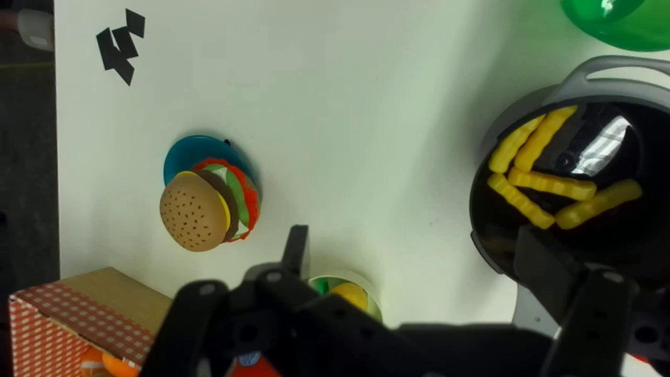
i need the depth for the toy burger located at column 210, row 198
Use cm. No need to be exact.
~30 centimetres.
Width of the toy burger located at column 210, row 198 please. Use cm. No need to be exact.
~8 centimetres.
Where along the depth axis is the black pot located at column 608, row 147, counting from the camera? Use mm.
~253 millimetres.
